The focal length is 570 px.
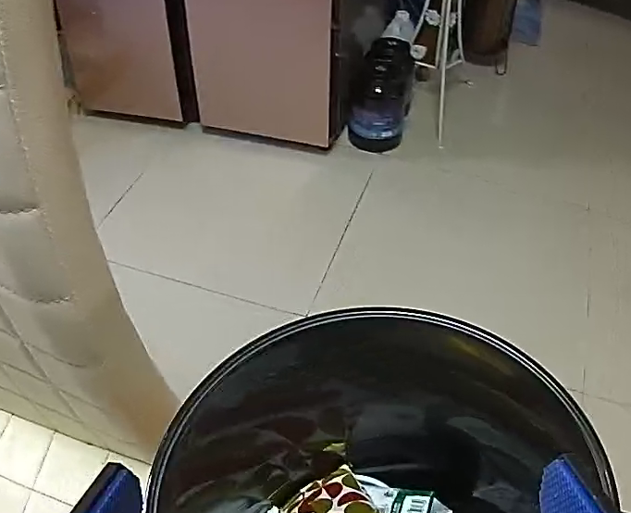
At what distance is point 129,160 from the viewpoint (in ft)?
5.054

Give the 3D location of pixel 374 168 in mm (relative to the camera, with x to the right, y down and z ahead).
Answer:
(155, -236, 1497)

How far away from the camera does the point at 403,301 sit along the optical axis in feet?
3.907

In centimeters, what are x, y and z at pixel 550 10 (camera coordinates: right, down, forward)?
(112.6, -123.2, 244.1)

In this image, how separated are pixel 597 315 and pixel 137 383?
1.087m

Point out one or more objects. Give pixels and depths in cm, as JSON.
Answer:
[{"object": "round black trash bin", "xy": [194, 450], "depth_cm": 27.0}]

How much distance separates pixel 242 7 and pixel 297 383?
1.182 meters

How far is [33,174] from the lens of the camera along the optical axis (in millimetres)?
240

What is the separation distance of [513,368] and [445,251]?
102.7cm

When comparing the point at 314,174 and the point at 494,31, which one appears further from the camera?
the point at 494,31

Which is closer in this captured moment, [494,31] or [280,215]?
[280,215]

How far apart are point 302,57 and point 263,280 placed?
21.76 inches

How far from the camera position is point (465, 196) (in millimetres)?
1426

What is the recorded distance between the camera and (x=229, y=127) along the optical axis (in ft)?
5.139

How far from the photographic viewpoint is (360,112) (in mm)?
1506

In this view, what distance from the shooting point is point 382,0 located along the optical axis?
5.223ft

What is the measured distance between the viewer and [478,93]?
1789 mm

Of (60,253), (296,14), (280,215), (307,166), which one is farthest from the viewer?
(307,166)
